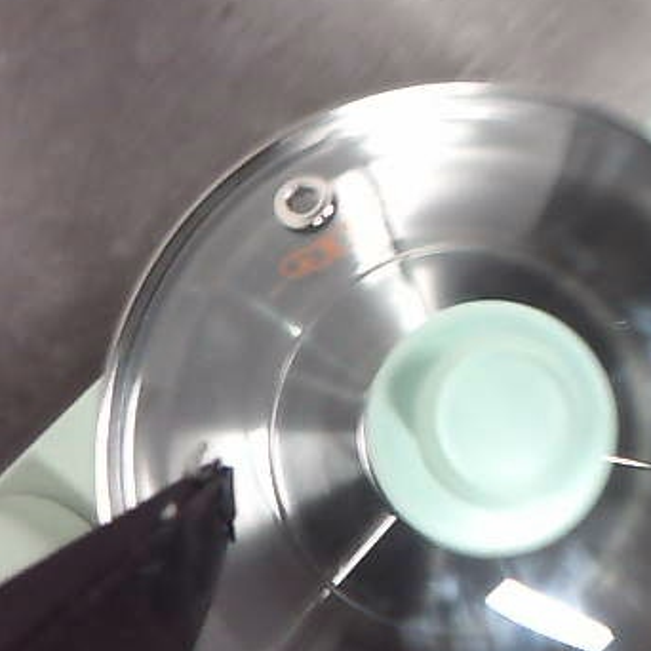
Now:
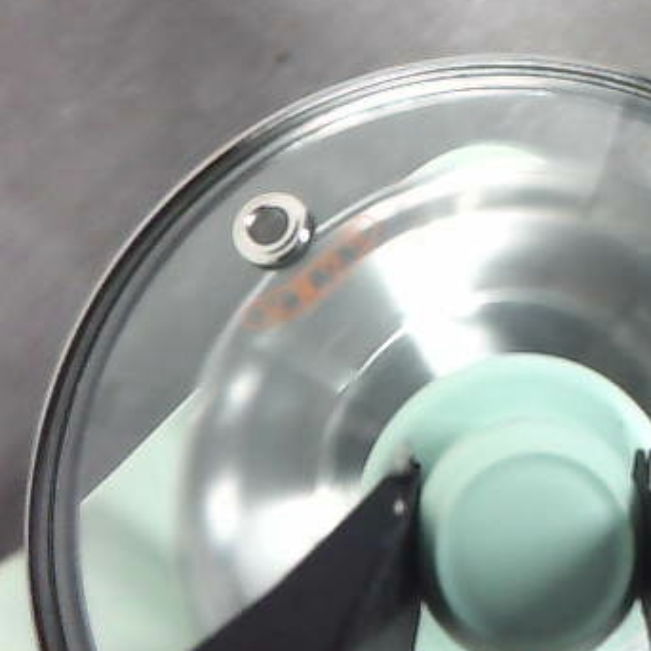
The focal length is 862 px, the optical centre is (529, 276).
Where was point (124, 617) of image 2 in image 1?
hidden
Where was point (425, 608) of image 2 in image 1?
moved
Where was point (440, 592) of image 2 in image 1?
moved
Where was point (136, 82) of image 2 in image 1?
[74, 35]
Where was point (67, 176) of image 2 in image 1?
[0, 128]
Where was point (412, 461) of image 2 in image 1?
moved
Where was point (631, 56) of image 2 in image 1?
[584, 18]
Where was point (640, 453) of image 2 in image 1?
moved
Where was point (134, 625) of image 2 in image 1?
hidden
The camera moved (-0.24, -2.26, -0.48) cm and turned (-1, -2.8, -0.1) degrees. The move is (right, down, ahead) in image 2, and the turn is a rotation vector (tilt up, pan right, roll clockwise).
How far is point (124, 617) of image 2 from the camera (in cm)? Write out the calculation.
Same point in image 1: hidden, so can't triangulate
Estimated depth ≈ 21.5 cm
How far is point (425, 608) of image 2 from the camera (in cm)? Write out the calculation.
Same point in image 1: it moved, so can't triangulate
Estimated depth ≈ 11.1 cm
